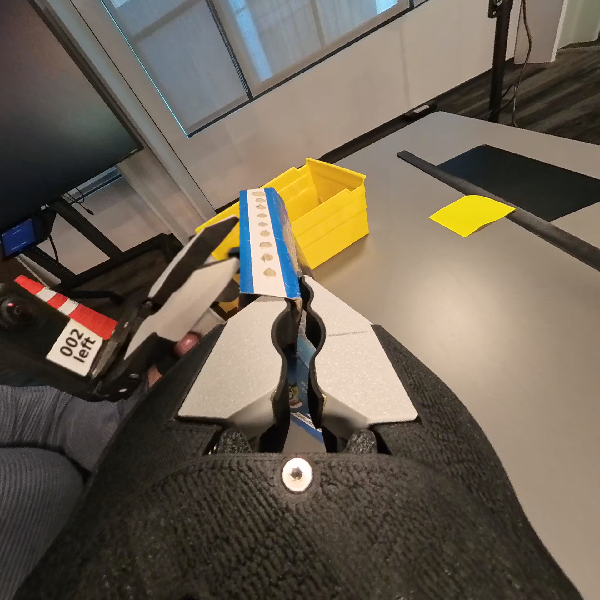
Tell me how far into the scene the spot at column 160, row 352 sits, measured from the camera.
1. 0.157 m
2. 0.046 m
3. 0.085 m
1.
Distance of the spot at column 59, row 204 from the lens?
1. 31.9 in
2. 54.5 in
2.
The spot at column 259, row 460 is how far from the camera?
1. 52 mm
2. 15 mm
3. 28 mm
1.
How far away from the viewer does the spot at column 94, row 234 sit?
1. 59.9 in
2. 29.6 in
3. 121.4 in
1.
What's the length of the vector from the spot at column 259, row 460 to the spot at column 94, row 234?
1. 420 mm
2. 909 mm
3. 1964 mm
3.
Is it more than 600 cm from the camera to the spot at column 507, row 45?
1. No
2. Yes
1.
